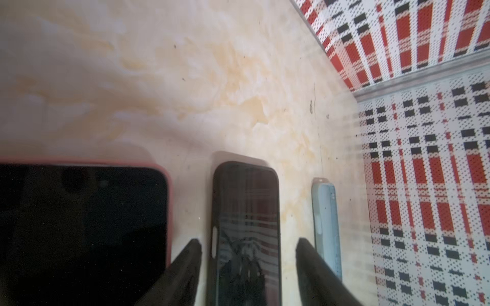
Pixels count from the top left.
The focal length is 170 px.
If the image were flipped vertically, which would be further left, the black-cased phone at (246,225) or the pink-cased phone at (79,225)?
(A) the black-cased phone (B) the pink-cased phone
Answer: (B) the pink-cased phone
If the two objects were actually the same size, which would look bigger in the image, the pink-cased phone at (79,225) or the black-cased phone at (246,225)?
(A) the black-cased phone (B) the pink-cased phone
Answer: (B) the pink-cased phone
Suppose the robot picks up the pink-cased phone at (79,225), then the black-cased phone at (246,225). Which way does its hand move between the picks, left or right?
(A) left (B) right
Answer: (B) right
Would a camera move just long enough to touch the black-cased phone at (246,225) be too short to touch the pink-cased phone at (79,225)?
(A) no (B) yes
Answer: (A) no
